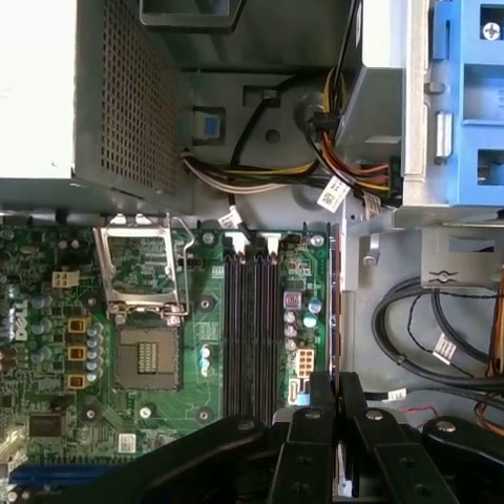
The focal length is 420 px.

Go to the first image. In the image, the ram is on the right.
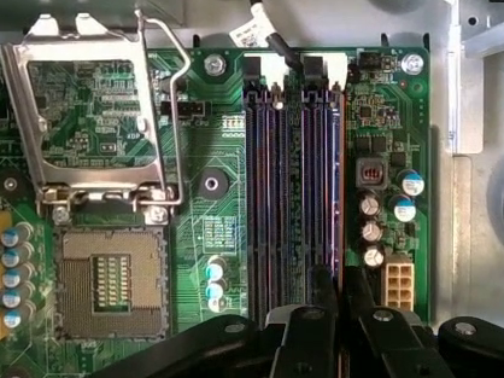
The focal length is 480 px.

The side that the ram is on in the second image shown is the right.
